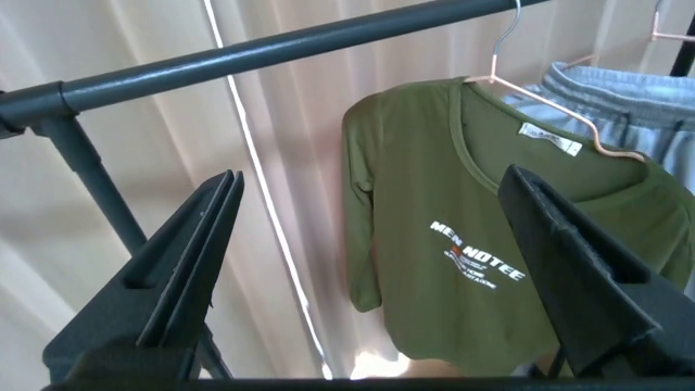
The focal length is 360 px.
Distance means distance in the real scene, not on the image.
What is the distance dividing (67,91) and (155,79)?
0.192 ft

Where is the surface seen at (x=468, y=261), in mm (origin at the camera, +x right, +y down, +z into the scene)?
(144, 79, 405)

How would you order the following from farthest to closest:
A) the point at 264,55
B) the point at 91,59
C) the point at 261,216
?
1. the point at 261,216
2. the point at 91,59
3. the point at 264,55

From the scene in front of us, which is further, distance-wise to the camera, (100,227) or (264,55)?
(100,227)

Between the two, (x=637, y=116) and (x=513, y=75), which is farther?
(x=513, y=75)

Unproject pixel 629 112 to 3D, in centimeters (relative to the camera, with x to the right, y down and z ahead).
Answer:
(30.7, -8.6, 37.4)

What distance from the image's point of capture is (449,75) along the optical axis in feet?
1.810

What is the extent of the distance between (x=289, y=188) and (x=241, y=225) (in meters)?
0.097

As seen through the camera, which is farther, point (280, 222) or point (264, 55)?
point (280, 222)

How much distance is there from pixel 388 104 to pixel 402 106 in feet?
0.056

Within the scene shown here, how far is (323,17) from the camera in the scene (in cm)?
44.6

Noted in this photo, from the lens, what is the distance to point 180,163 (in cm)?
47.6

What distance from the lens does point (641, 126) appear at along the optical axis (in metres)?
0.370

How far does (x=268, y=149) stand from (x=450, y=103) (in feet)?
0.913

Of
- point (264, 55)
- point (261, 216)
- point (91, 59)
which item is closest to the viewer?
point (264, 55)

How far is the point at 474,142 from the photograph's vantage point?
0.326 meters

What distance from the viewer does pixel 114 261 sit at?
52.3 centimetres

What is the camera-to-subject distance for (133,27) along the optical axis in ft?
1.246

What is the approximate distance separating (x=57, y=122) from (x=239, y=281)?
1.434ft

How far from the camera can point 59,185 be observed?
43.6 centimetres

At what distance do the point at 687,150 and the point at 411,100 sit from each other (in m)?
0.278

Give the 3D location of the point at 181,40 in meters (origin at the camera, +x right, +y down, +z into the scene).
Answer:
(-0.184, -0.173, 0.399)

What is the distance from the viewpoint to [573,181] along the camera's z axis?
0.306 metres
